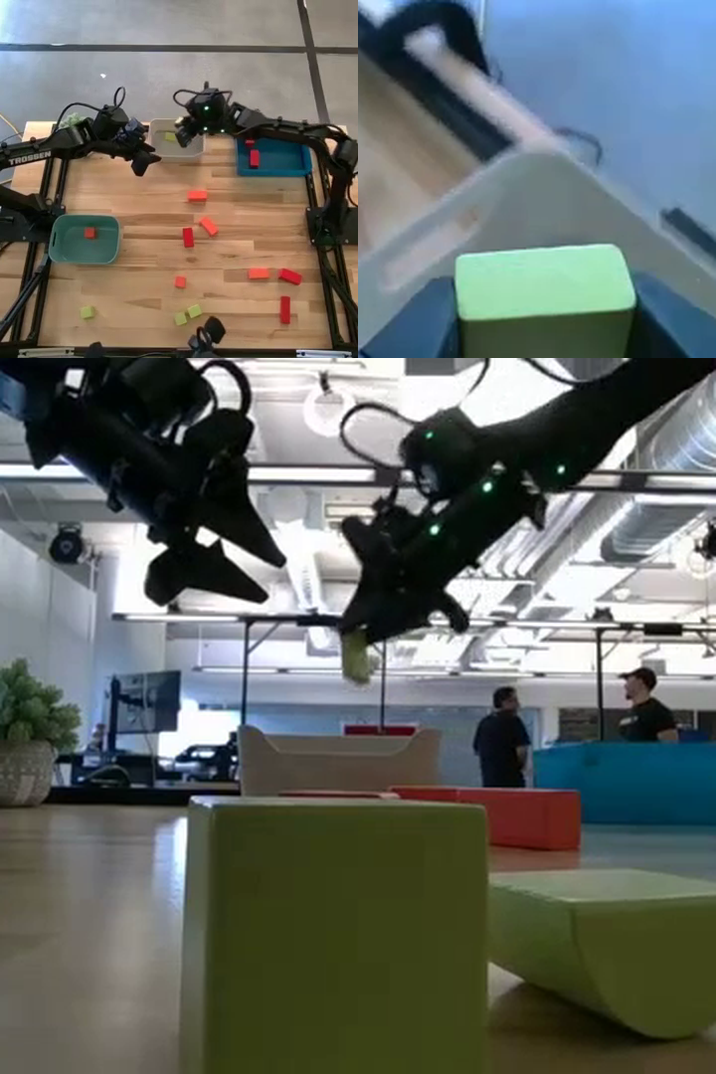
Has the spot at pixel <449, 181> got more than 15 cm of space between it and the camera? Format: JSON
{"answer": true}
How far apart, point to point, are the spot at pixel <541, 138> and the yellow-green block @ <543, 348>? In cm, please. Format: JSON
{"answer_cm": 26.8}
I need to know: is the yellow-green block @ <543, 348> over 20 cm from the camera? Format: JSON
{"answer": false}
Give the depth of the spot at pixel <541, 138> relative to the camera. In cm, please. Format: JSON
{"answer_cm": 36.0}
